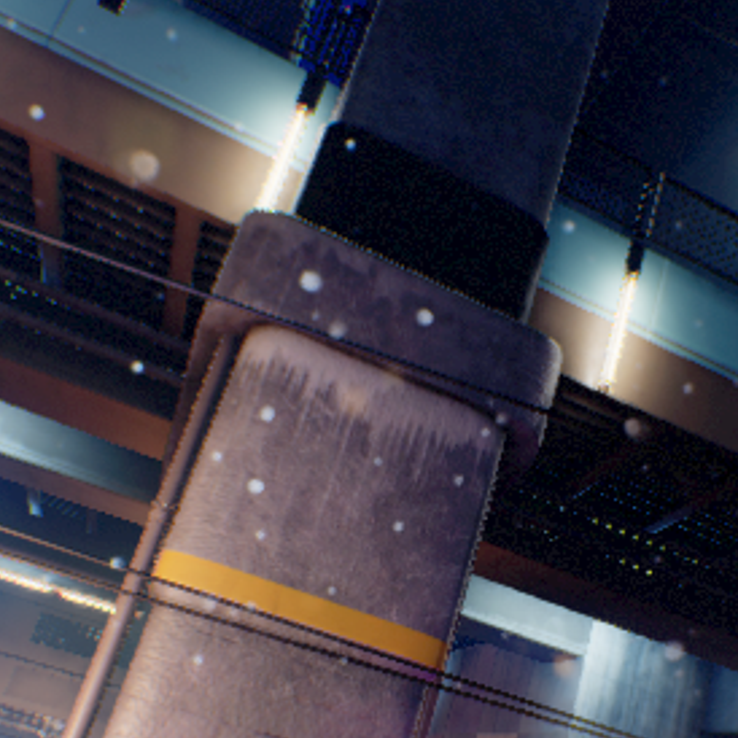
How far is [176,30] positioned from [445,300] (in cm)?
485

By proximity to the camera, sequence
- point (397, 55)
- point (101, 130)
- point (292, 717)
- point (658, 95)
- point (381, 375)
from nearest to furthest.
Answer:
point (292, 717) → point (381, 375) → point (101, 130) → point (397, 55) → point (658, 95)

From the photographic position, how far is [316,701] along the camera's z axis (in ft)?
28.6

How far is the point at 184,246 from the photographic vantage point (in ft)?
40.1

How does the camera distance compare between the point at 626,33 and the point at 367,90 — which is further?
the point at 626,33

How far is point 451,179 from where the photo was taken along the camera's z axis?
11.7m

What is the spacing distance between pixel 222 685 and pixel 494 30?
31.1 ft

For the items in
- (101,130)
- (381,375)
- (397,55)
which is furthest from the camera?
(397,55)

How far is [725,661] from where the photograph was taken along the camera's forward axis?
16.5 meters

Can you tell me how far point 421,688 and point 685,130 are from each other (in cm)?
2492

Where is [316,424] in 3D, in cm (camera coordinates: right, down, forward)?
(-55, 69, 992)

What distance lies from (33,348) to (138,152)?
153 inches

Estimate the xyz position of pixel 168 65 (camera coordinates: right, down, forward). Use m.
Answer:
(-2.36, -3.55, 12.10)

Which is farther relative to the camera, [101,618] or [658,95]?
[101,618]

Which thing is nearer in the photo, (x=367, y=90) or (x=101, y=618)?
(x=367, y=90)

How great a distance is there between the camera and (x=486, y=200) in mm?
11741

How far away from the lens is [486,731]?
2345 cm

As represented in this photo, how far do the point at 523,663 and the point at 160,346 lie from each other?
1428 cm

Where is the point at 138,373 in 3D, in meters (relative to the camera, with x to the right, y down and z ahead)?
(-3.45, 0.21, 14.05)

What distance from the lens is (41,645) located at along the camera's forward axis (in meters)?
46.5

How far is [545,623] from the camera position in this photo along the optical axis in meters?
19.7

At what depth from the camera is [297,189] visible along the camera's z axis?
11384 mm

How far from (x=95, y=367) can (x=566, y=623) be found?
12313mm
